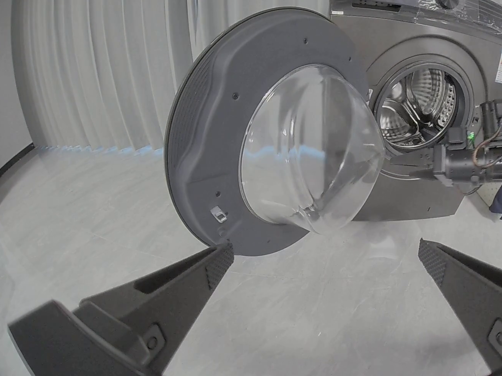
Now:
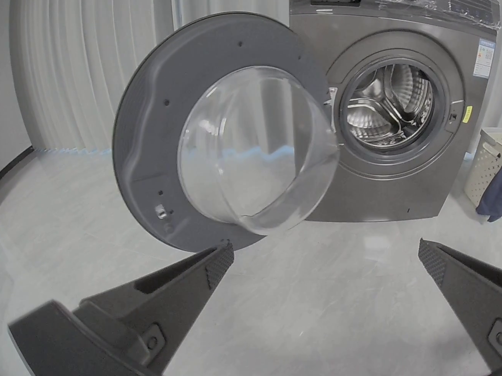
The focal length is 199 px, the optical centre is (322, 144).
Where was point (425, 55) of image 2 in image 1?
[454, 61]
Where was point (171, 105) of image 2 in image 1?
[239, 99]
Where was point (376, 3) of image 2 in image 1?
[414, 9]
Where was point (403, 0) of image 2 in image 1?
[438, 9]
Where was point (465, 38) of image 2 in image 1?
[490, 47]
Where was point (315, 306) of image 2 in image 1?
[345, 305]
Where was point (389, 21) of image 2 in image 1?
[424, 28]
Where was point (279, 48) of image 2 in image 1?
[335, 48]
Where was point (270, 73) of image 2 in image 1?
[328, 72]
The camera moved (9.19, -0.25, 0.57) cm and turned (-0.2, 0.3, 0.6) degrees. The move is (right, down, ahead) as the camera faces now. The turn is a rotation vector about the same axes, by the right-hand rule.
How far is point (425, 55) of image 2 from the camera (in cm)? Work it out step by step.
Match in image 1: (454, 61)
Lens distortion: too large to triangulate
Depth by eye ≈ 47.2 cm
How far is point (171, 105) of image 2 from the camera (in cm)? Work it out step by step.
Match in image 1: (239, 99)
Lens distortion: too large to triangulate
Depth by eye ≈ 20.9 cm
